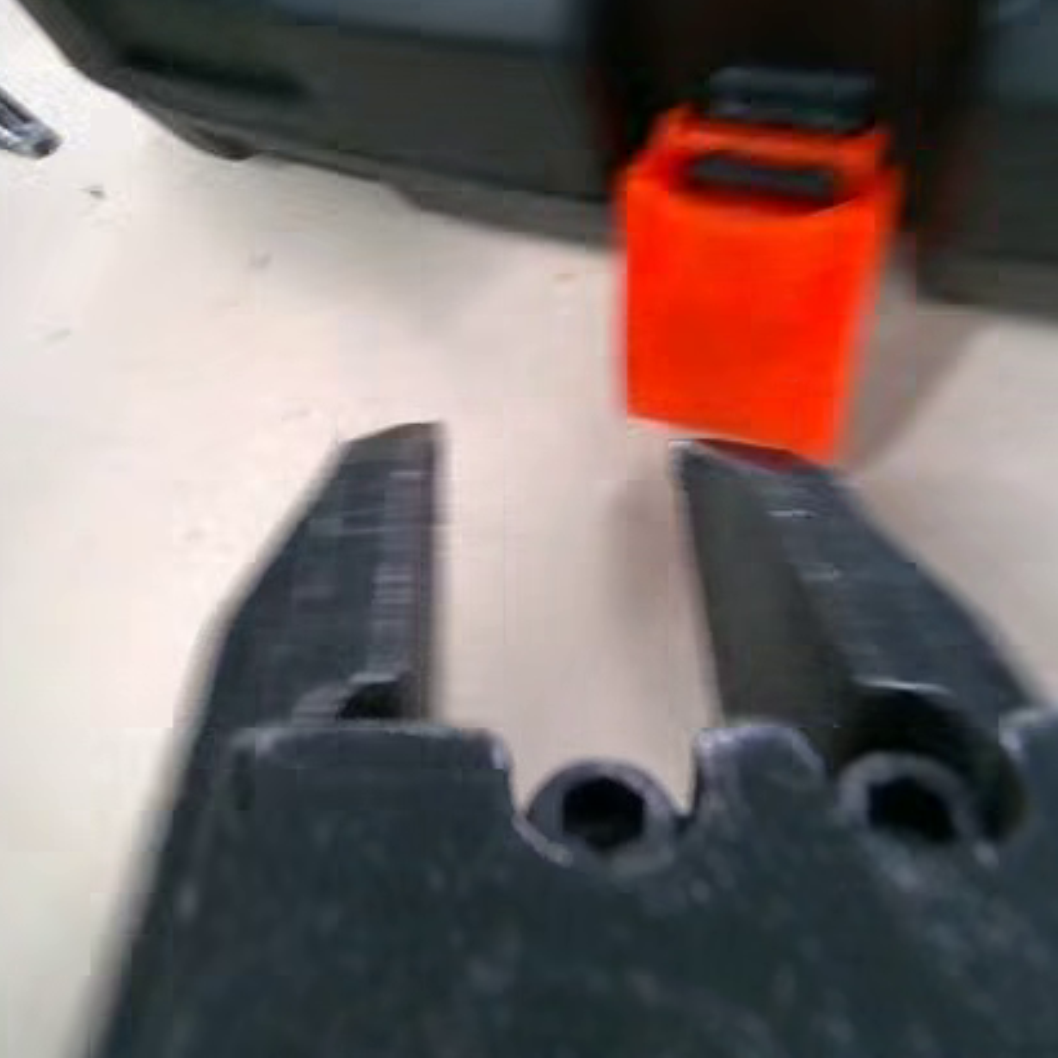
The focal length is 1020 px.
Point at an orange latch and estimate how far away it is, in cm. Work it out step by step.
Location: (757, 225)
Edges: (624, 240), (873, 299)
Apparent size = sqrt((873 - 624)**2 + (299 - 240)**2) = 256 px
Real size ~ 2.9 cm
Depth = focal length * real size / apparent size = 1020 * 2.9 / 256 = 11.6 cm
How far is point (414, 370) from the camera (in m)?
0.155
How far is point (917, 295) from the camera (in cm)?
14.2
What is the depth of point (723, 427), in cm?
12.9
